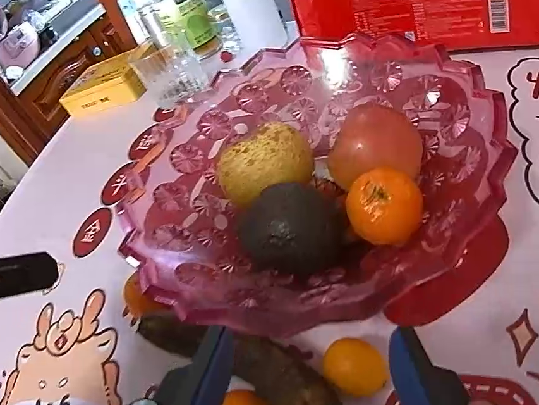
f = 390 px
Which side border of the image, left or right, has less space between it and the yellow tissue box at (110, 82)?

Left.

Would turning the camera to the left make the yellow tissue box at (110, 82) drift toward the edge of the frame?

No.

